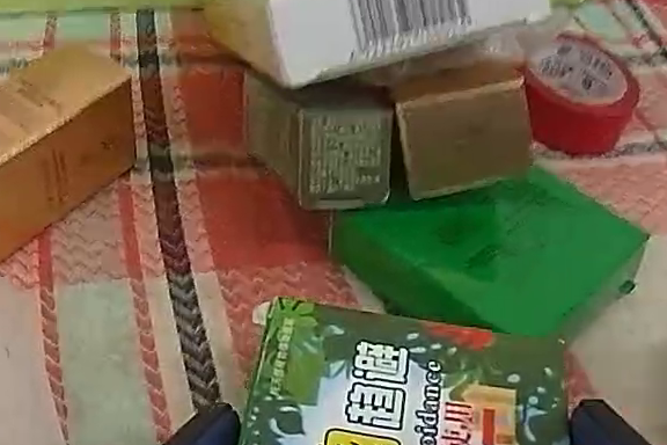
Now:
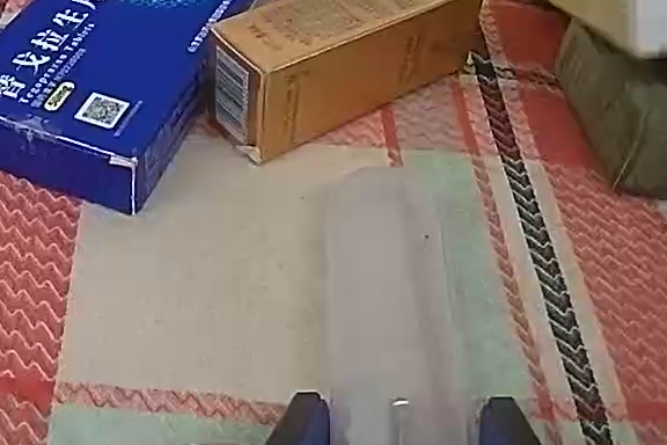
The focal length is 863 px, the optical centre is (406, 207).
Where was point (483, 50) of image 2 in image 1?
[161, 137]
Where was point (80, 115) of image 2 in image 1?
out of view
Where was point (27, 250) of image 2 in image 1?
out of view
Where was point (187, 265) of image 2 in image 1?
out of view
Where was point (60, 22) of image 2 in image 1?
out of view
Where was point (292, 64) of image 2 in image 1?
out of view
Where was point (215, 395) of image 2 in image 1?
out of view
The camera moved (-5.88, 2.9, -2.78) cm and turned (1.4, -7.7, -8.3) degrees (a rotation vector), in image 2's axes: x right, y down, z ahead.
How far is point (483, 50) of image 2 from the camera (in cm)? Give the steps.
Match in image 1: (161, 137)
Lens distortion: too large to triangulate
Depth by eye ~ 27.7 cm
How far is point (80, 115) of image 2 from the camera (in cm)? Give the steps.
Match in image 1: out of view, so can't triangulate
Depth by eye ~ 19.2 cm
